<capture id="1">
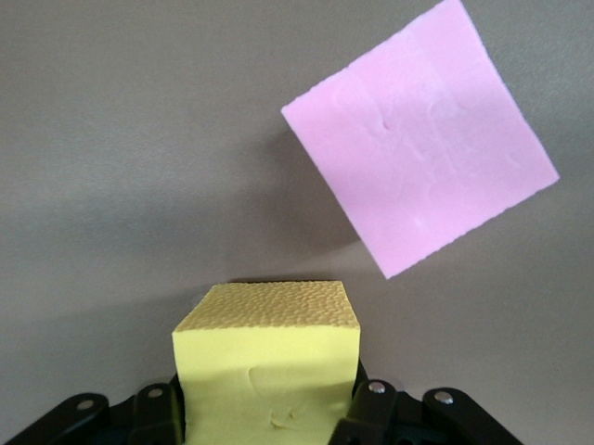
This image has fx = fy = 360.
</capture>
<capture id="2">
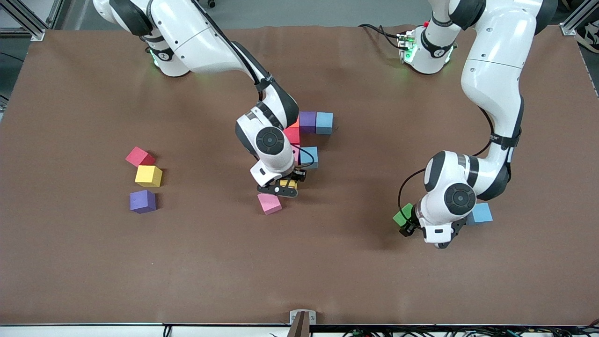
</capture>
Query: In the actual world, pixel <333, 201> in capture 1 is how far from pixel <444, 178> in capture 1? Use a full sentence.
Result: A string stretched from pixel <333, 201> in capture 1 to pixel <444, 178> in capture 1 would measure 6.7 cm.
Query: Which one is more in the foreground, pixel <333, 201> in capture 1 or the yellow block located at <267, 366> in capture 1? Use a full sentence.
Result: Out of pixel <333, 201> in capture 1 and the yellow block located at <267, 366> in capture 1, closest to the camera is the yellow block located at <267, 366> in capture 1.
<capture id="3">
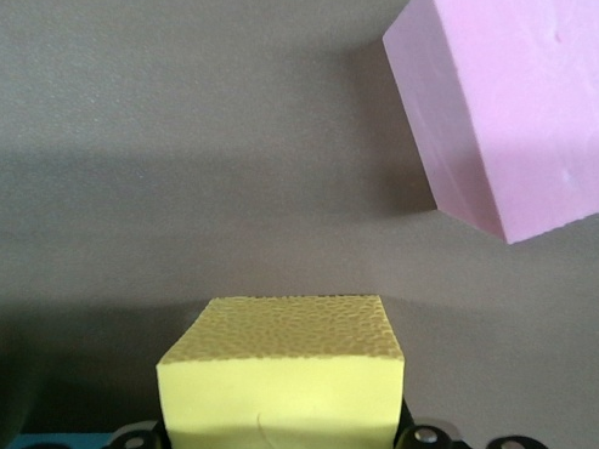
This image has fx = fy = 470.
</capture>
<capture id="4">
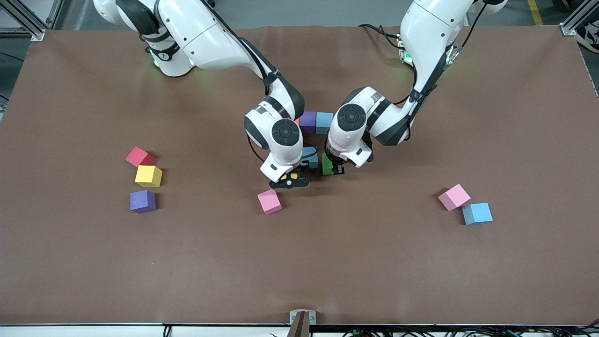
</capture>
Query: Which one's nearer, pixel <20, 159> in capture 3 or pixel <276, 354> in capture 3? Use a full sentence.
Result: For pixel <20, 159> in capture 3 versus pixel <276, 354> in capture 3, closer to the camera is pixel <276, 354> in capture 3.
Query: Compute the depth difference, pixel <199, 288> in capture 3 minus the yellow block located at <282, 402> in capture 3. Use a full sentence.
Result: Subtracting the depth of the yellow block located at <282, 402> in capture 3 from that of pixel <199, 288> in capture 3 gives 6.1 cm.
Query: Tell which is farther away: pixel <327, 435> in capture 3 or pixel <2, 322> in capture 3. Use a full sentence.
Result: Checking pixel <327, 435> in capture 3 against pixel <2, 322> in capture 3, the farther from the camera turns out to be pixel <2, 322> in capture 3.
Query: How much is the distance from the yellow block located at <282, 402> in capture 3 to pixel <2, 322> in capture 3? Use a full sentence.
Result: The estimated distance from pixel <2, 322> in capture 3 to the yellow block located at <282, 402> in capture 3 is 12.4 cm.
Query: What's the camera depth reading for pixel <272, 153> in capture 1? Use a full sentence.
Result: The camera is separated from pixel <272, 153> in capture 1 by 16.7 cm.
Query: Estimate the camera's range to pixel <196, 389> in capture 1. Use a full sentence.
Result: Looking through the camera, pixel <196, 389> in capture 1 is about 11.4 cm away.
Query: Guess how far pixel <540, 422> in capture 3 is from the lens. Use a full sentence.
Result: The camera sees pixel <540, 422> in capture 3 at a depth of 17.8 cm.
